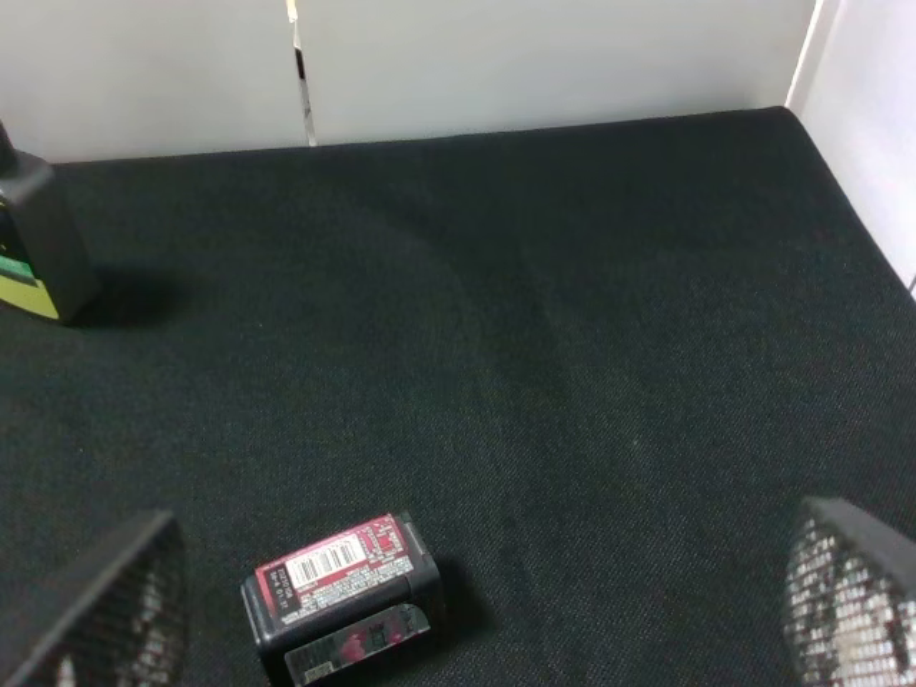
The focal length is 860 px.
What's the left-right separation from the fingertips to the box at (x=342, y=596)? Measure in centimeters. My estimate is 5.0 centimeters left.
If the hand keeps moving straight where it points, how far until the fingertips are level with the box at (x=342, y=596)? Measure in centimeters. The box at (x=342, y=596): 19.4 centimeters.
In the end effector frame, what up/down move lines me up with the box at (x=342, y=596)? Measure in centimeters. Estimate: 15.7 centimeters down.
